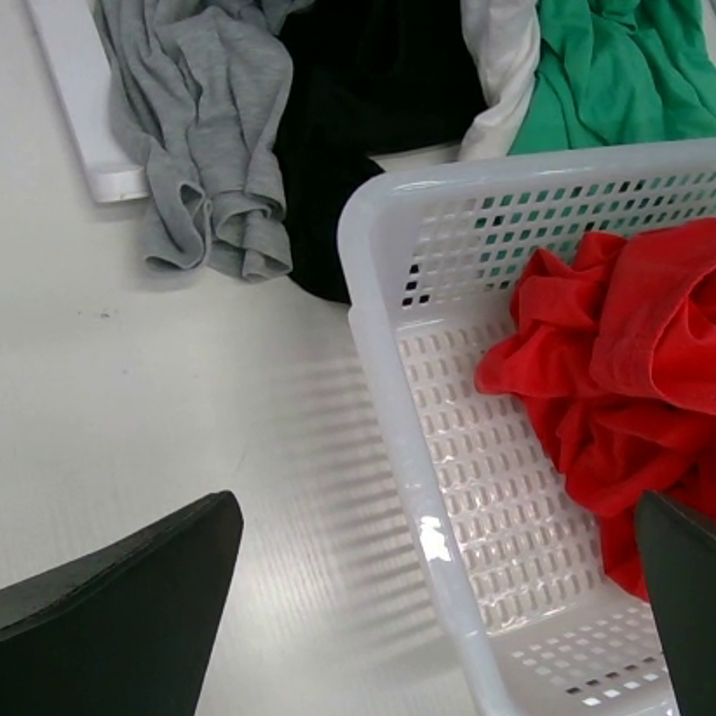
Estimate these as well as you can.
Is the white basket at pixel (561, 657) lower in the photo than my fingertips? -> yes
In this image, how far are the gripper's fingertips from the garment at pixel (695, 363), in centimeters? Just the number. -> 21.2
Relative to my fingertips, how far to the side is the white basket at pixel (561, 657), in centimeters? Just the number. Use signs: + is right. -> +6.1
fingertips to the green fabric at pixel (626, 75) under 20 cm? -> no
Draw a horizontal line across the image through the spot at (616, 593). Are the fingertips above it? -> yes
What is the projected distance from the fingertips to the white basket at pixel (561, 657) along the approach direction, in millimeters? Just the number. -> 45
